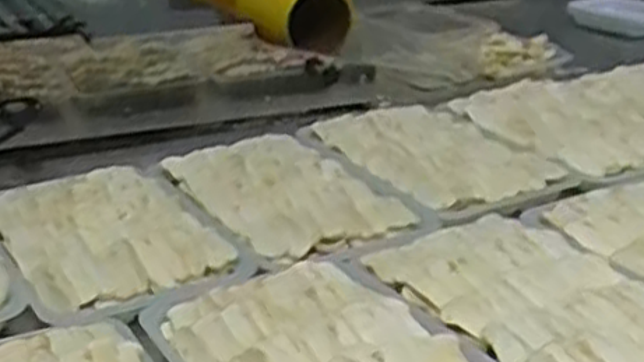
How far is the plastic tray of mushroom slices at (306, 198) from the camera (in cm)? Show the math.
Opposite edges: (161, 162), (420, 220)
True span ≈ 22.8 cm
Span in pixels = √((420 − 161)² + (220 − 162)²) = 265 px
Focal length ≈ 900 px
Depth = focal length × true span ÷ span in pixels = 900 × 22.8 ÷ 265 = 77.4 cm
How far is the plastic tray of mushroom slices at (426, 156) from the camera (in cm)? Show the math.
Opposite edges: (310, 128), (574, 185)
True span ≈ 25.3 cm
Span in pixels = √((574 − 310)² + (185 − 128)²) = 270 px
Depth = focal length × true span ÷ span in pixels = 900 × 25.3 ÷ 270 = 84.3 cm
